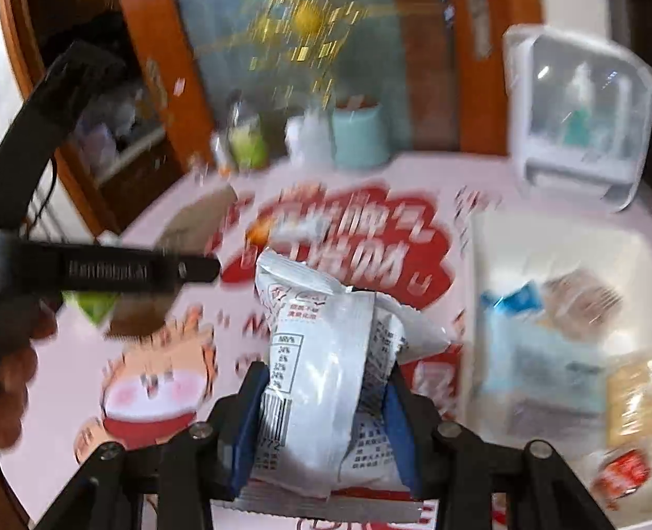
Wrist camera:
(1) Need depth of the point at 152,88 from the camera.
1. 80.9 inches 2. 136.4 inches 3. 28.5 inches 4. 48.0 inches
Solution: 3
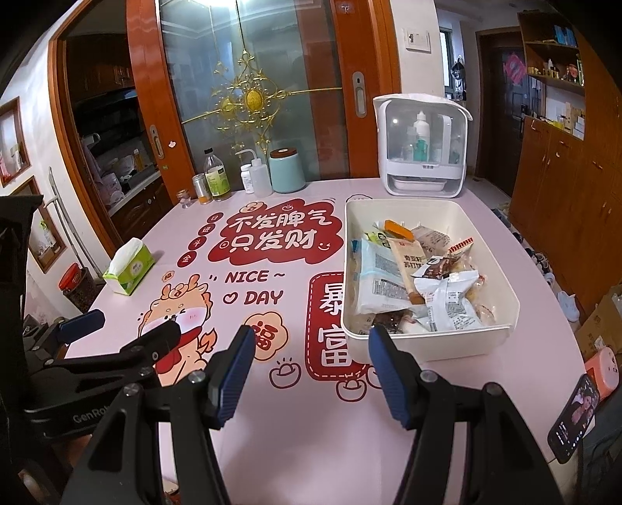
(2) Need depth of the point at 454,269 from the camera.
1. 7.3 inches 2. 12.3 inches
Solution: 2
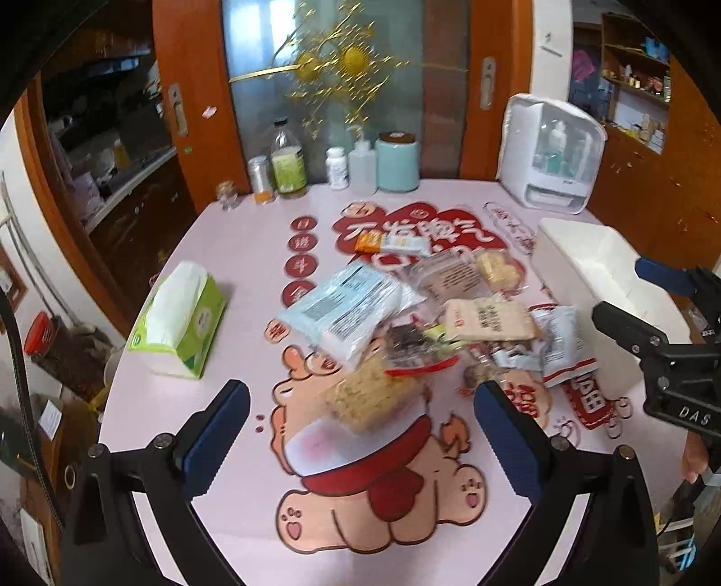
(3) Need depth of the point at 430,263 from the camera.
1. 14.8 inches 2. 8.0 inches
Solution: 1
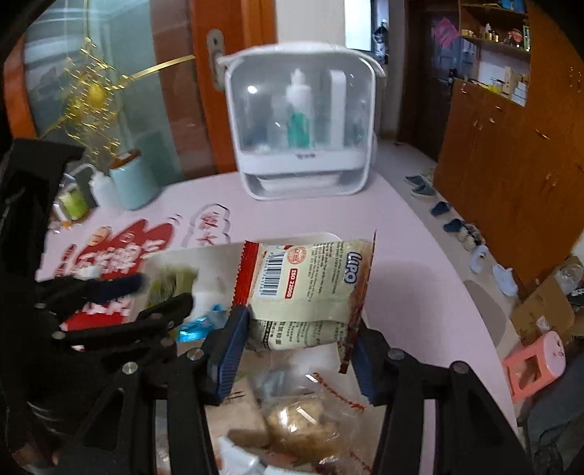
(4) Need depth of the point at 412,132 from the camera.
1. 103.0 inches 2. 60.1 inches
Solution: 1
